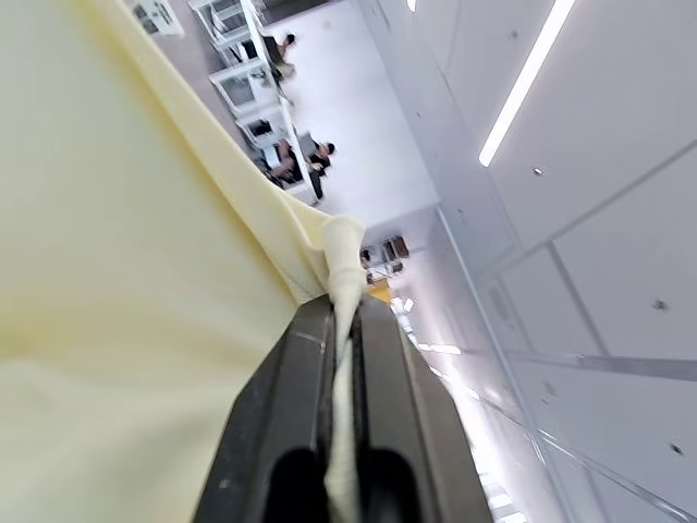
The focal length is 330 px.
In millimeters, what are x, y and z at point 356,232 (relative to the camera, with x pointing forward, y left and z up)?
(89, -2, 13)

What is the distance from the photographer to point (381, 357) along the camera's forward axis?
0.213ft

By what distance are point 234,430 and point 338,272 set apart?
0.136 ft

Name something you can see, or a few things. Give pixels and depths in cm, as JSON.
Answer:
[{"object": "cloth", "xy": [343, 272], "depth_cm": 8.3}]

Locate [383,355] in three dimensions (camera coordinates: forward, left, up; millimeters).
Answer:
(65, -7, -15)

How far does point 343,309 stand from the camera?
7.9 centimetres

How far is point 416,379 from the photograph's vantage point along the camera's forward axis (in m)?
0.063

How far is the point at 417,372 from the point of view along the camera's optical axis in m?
0.064

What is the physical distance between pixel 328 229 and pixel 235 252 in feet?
0.114

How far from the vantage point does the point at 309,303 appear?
0.079 metres

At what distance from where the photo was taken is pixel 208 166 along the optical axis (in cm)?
9.4

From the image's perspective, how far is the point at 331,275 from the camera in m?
0.084

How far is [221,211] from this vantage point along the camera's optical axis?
103 millimetres
